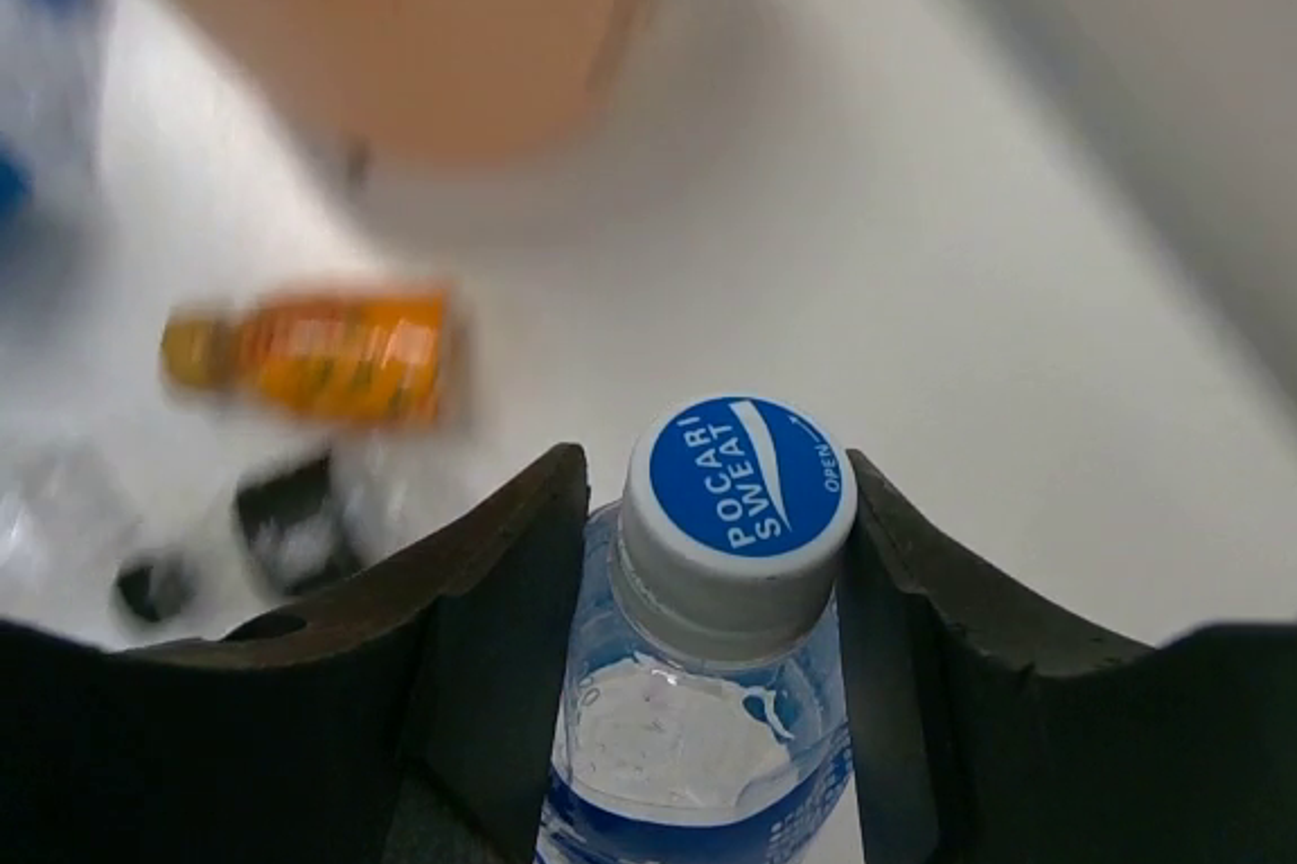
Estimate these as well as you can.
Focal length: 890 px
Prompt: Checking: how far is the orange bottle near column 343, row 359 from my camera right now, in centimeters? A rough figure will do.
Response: 37 centimeters.

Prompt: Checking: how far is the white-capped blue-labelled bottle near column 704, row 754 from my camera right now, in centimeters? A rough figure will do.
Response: 13 centimeters.

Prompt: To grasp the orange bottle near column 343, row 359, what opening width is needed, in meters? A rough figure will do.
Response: 0.05 meters.

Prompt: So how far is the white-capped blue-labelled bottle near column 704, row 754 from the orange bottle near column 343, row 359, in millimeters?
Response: 294 millimeters.

